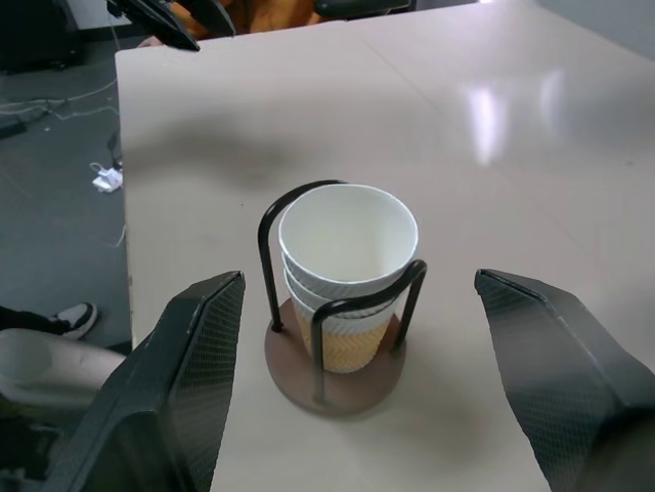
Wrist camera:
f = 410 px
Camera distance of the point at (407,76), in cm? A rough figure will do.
Maybe 58 cm.
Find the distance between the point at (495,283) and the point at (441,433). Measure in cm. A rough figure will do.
Roughly 20 cm.
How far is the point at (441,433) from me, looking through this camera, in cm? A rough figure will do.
Roughly 26 cm from the viewpoint.
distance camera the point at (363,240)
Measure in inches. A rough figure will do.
8 in.
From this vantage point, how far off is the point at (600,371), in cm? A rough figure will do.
Somewhere near 6 cm.
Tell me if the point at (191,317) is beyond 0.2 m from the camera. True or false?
false
